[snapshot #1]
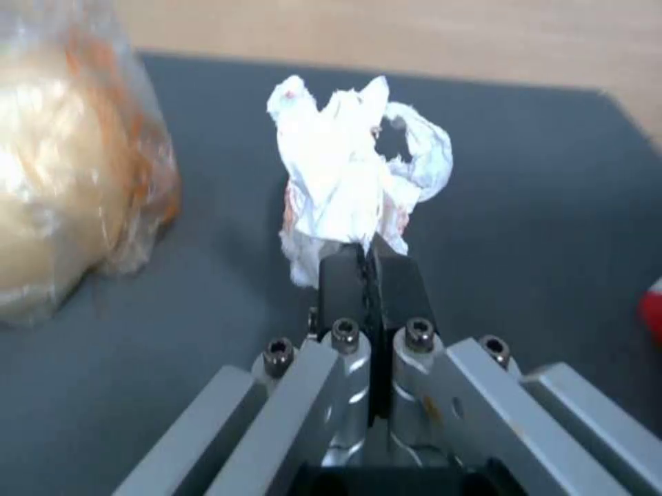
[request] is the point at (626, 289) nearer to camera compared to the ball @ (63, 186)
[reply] No
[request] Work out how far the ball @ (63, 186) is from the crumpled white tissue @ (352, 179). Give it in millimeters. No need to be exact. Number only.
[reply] 95
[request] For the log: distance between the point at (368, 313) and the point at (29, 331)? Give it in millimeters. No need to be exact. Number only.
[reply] 119
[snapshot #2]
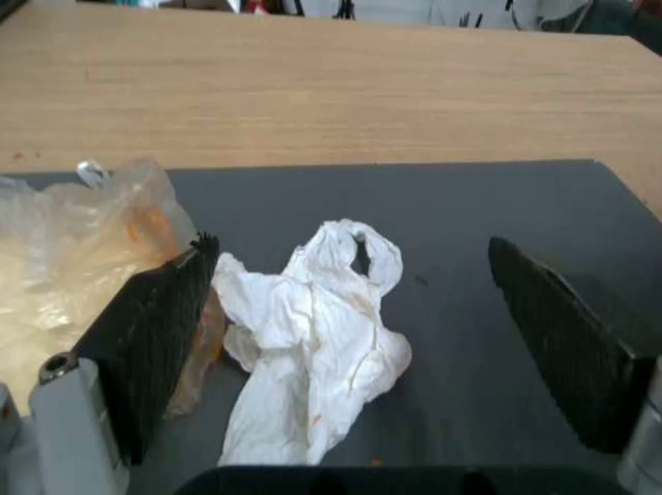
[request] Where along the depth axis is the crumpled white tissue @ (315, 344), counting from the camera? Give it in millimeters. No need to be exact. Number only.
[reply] 134
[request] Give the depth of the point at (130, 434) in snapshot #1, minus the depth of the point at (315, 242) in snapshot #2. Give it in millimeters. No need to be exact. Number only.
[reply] -69
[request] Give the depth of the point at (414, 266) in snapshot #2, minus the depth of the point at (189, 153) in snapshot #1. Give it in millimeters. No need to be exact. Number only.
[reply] 26
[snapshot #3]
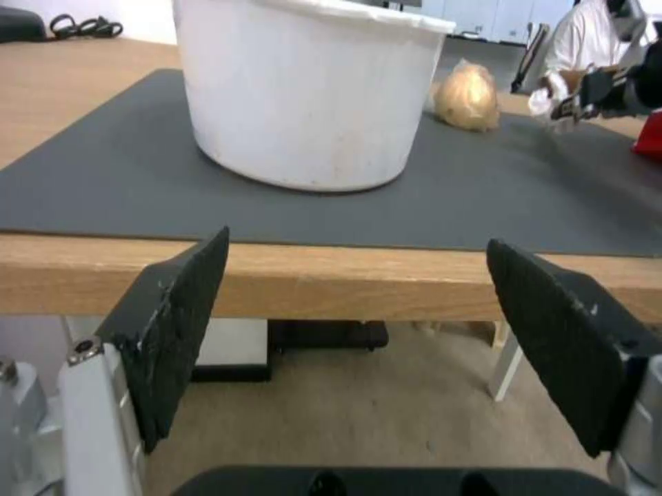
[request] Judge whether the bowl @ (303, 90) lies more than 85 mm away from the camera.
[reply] Yes
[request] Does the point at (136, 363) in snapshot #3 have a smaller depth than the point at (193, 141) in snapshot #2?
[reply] Yes
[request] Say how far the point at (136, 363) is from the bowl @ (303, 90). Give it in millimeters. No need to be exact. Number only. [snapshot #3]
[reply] 151
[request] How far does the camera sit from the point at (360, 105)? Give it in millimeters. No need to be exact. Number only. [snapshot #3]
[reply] 205
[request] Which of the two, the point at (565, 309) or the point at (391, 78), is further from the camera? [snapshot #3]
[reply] point at (391, 78)
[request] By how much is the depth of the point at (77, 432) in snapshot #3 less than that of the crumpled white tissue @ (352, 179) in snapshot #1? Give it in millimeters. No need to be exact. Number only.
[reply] 63
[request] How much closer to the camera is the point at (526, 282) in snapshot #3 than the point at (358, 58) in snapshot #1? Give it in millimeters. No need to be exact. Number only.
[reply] 147
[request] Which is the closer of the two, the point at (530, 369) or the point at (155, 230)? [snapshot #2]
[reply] point at (155, 230)
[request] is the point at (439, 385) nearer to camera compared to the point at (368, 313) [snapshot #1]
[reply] Yes
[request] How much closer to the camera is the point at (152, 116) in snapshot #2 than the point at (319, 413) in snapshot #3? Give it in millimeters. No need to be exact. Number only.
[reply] 775
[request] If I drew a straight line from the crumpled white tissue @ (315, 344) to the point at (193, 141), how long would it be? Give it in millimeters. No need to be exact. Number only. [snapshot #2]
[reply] 173
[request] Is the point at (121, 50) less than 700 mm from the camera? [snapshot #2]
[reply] Yes
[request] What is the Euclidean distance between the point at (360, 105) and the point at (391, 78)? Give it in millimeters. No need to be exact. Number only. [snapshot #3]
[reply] 23
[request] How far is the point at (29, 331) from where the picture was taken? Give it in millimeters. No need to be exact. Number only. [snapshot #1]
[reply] 117
